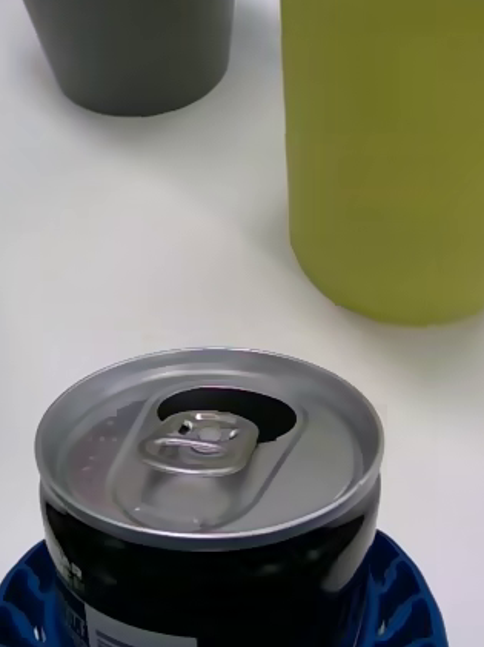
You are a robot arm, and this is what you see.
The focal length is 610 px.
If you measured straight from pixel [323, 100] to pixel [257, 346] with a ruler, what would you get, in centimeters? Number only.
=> 15.7
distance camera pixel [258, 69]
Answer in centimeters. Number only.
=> 52.6
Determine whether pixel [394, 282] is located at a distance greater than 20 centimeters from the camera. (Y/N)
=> Y
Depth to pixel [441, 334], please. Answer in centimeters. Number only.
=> 38.4
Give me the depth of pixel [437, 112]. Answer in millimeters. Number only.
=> 239
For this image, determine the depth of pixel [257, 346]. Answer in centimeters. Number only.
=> 37.9
